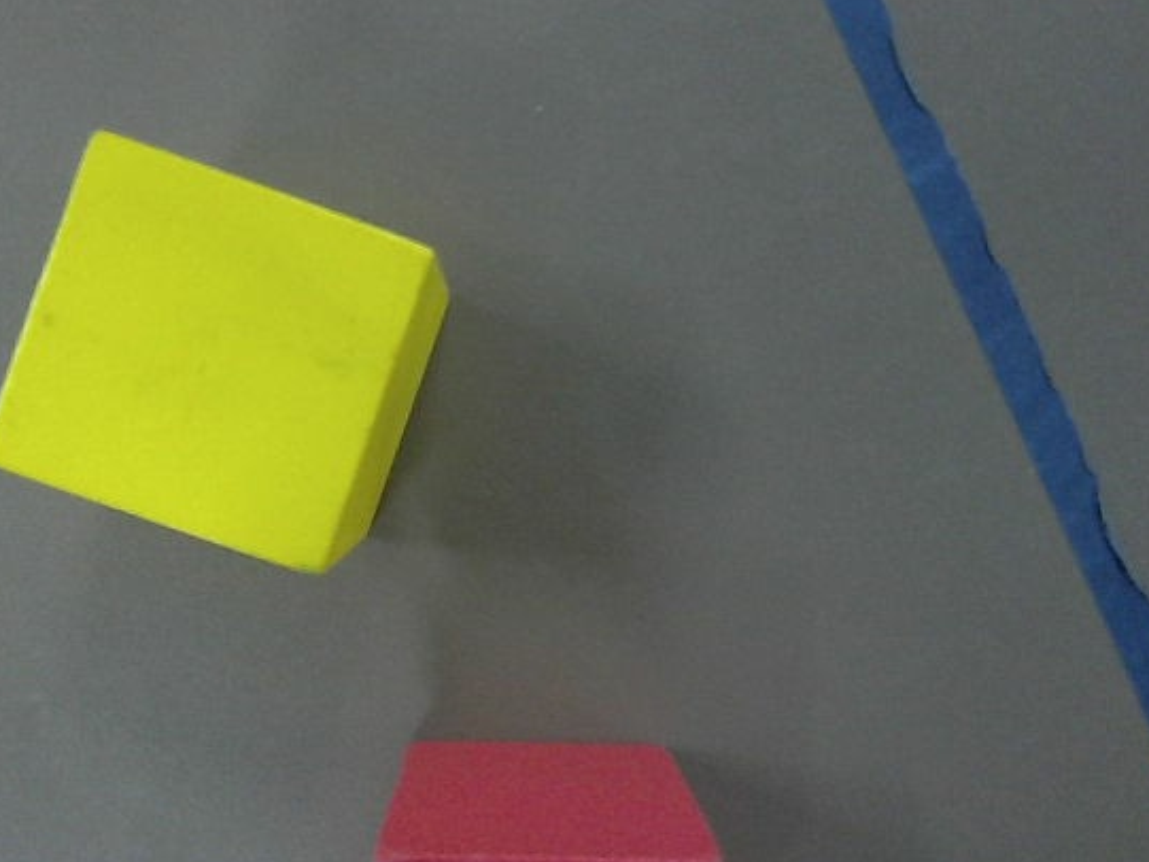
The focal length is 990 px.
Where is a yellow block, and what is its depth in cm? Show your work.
Location: (209, 381)
Endpoints: (162, 526), (280, 192)
Apparent span = sqrt((280 - 162)**2 + (526 - 192)**2) = 354 px
Physical span ~ 5.0 cm
Distance = focal length * physical span / apparent span = 990 * 5.0 / 354 = 14.0 cm
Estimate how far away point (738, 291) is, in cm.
18.7
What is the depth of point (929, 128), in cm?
18.7
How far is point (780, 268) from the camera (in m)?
0.19
